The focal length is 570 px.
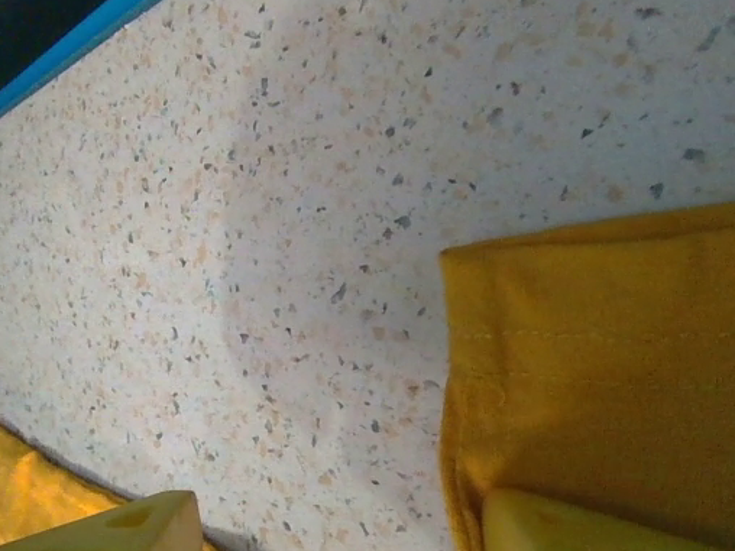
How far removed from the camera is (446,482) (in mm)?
99

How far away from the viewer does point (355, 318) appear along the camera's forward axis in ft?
0.378

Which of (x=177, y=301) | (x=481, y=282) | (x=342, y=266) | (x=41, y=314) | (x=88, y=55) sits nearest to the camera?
(x=481, y=282)

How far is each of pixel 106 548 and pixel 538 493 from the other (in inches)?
2.54

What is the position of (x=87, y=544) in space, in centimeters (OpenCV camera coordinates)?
(-3.6, 3.4, 6.8)

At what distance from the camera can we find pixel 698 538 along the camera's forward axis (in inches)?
3.05

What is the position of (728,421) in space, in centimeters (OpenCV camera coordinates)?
(4.7, 1.9, 7.6)

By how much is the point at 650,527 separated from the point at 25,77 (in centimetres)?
26.8

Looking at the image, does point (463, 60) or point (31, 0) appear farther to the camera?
point (31, 0)

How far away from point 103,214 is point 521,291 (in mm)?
142

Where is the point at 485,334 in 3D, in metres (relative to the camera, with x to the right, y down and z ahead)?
(0.020, 0.010, 0.096)

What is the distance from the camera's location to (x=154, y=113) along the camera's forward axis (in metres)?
0.161

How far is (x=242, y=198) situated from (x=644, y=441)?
99mm

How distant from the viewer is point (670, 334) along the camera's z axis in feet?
0.263

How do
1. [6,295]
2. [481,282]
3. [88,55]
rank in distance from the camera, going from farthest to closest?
[6,295]
[88,55]
[481,282]

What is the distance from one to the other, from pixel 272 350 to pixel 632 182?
0.267 ft

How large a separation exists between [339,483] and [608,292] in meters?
0.067

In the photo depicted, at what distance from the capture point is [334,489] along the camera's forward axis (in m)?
0.118

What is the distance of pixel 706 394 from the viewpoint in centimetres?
7.7

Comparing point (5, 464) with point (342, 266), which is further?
point (5, 464)

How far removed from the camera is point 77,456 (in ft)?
0.626

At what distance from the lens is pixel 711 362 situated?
77 mm
